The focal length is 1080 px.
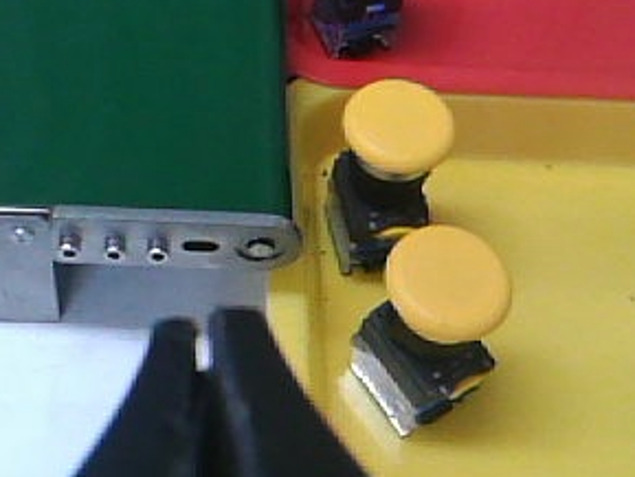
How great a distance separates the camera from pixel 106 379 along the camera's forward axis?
38.4 cm

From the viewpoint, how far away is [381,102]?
36.4cm

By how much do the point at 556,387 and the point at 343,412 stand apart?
76 mm

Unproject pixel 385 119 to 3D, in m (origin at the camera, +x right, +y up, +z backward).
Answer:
(0.023, 0.039, -0.359)

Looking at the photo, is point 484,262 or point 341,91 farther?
point 341,91

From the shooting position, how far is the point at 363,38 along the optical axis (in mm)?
458

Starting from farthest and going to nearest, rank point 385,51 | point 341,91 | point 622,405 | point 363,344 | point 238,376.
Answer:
point 385,51, point 341,91, point 622,405, point 363,344, point 238,376

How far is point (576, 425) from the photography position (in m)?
0.394

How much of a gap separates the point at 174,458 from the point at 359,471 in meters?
0.014

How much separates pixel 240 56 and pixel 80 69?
0.057 meters

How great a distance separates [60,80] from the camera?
1.188 ft

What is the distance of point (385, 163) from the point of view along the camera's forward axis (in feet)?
1.160

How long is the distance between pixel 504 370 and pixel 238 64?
143mm

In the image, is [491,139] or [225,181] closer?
[225,181]

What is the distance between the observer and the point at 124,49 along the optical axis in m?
0.373

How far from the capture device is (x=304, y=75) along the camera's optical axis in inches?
16.75

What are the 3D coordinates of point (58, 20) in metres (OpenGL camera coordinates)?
(-0.093, 0.078, -0.376)

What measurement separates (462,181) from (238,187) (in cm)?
12.7

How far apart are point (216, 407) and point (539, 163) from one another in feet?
1.228

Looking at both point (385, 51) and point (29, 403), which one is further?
point (385, 51)

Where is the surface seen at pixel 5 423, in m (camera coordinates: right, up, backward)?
(-0.106, -0.063, -0.371)

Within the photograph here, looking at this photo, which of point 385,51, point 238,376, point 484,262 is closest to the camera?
point 238,376

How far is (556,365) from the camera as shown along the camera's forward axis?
1.328 ft
